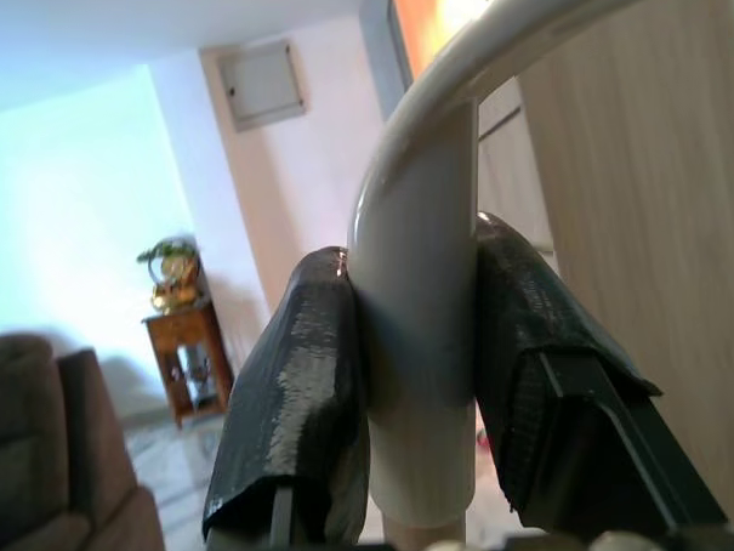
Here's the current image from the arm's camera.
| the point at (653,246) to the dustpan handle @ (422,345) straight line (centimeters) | 106.1 |
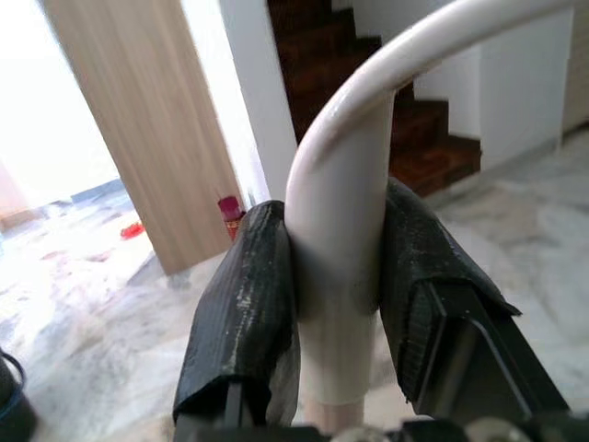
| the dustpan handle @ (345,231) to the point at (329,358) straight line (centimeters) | 3.5 |
